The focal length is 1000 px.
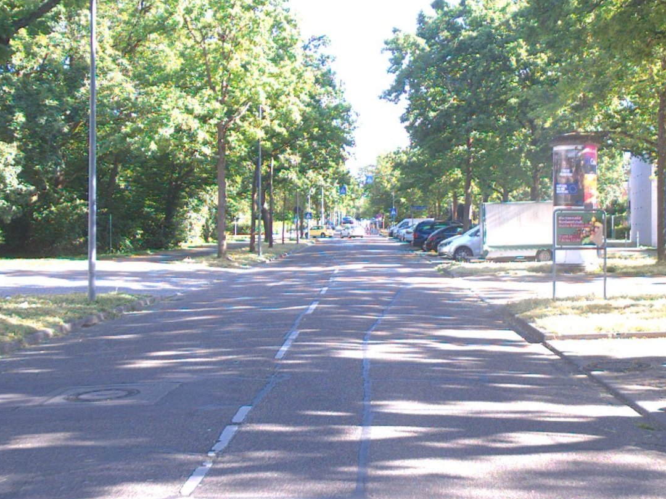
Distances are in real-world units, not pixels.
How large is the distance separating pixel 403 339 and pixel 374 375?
3.10 m

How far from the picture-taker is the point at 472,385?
32.6 feet

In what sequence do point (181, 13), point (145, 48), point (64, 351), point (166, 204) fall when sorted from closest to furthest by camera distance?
point (64, 351) < point (181, 13) < point (145, 48) < point (166, 204)

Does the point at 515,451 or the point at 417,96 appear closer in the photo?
the point at 515,451

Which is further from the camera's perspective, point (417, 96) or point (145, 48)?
point (145, 48)

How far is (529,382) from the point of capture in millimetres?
10148

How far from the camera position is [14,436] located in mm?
8090

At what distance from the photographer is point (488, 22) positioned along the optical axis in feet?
140

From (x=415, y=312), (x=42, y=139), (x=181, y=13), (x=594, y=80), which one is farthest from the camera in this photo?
(x=42, y=139)

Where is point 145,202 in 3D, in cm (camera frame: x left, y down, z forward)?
(1272, -309, 6875)

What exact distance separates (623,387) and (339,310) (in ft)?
29.1

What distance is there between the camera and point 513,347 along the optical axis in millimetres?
13046

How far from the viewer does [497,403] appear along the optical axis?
8.92 m

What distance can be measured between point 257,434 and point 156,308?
13.8 metres

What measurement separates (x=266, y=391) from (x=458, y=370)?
101 inches

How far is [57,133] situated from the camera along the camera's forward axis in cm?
4467

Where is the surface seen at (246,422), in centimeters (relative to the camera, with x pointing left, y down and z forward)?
(69, 132, 810)

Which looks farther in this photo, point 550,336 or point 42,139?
point 42,139

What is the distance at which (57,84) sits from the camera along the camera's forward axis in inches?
1791

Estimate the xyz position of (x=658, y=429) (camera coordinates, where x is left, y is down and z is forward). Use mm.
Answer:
(-2604, 1376, 7851)

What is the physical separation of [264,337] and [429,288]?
11335 millimetres

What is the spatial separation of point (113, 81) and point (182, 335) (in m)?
35.9

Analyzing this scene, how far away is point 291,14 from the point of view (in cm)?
4182
